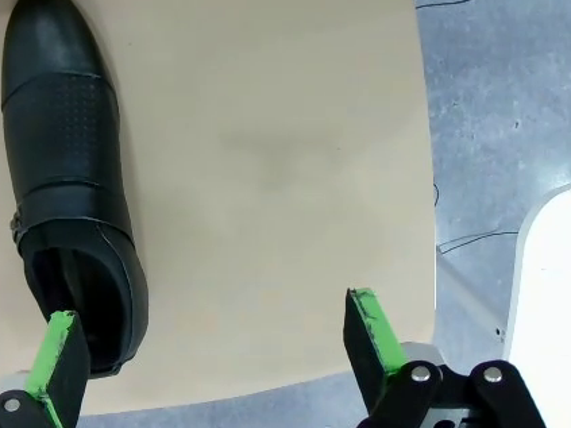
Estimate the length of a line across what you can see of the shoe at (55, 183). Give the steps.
Actual span ≈ 7.3 cm
Edges: (14, 190), (121, 173)
Apparent span = √((121 − 14)² + (190 − 173)²) = 108 px
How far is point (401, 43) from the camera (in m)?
0.360
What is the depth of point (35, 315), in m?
0.400
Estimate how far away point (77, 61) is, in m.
0.311
